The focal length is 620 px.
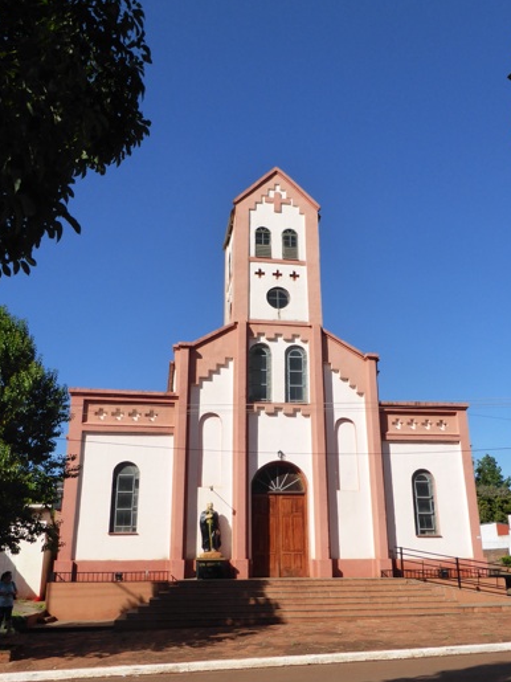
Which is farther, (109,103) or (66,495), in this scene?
(66,495)

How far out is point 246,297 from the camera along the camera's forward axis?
72.5 ft

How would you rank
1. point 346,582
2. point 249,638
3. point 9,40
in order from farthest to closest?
point 346,582 > point 249,638 > point 9,40

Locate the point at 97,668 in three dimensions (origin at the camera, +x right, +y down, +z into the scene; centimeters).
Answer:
(-266, 551, 1045)

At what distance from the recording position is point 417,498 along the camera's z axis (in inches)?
812

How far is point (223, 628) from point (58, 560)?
5678 millimetres

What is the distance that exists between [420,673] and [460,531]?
11691 mm

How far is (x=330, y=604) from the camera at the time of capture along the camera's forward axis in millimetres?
16652

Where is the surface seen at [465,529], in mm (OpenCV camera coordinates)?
(7002, 6274, 20430)

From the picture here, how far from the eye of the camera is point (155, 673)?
33.6 feet

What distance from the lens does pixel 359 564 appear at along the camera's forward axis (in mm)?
19497

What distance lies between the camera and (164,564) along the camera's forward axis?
727 inches

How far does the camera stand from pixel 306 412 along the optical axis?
20.9 metres

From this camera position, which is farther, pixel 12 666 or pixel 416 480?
pixel 416 480

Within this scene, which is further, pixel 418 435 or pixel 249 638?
pixel 418 435

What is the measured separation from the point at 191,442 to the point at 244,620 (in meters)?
5.92

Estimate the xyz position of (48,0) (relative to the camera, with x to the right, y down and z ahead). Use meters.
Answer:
(-1.85, -3.04, 5.59)

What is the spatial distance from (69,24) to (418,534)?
61.3ft

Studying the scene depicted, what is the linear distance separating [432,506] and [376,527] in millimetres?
2305

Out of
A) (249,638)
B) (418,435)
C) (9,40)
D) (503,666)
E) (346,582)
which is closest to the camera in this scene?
(9,40)

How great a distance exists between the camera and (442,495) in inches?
816

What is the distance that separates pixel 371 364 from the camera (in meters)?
21.6

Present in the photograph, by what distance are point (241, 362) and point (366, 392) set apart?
4.47 metres
